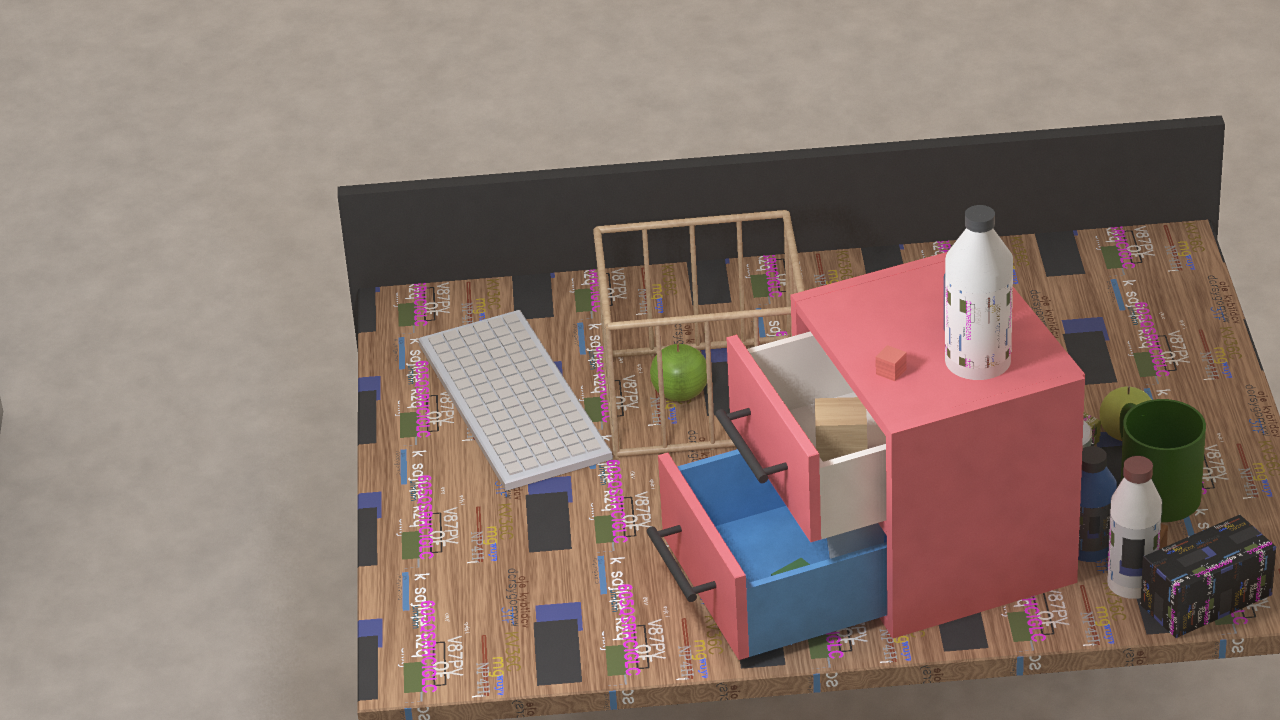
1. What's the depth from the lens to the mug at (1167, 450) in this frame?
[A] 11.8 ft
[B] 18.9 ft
A
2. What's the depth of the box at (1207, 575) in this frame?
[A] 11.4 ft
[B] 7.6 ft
A
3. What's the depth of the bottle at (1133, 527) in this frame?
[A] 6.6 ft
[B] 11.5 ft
B
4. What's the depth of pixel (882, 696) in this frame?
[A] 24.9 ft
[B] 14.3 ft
B
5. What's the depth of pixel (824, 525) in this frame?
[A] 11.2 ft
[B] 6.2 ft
A
